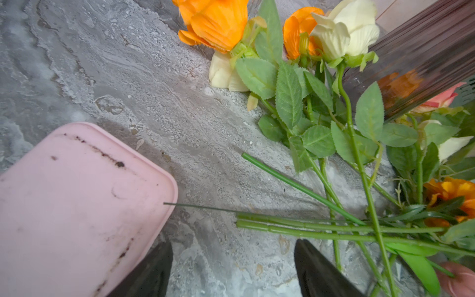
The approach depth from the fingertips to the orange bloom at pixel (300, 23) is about 19.0 cm.
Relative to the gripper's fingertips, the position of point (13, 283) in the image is lower.
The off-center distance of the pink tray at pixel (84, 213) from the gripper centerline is 8.6 cm left.
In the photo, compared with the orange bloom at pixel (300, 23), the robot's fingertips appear lower.
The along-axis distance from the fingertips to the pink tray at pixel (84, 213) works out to 0.8 cm.
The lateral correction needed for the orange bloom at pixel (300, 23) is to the right.
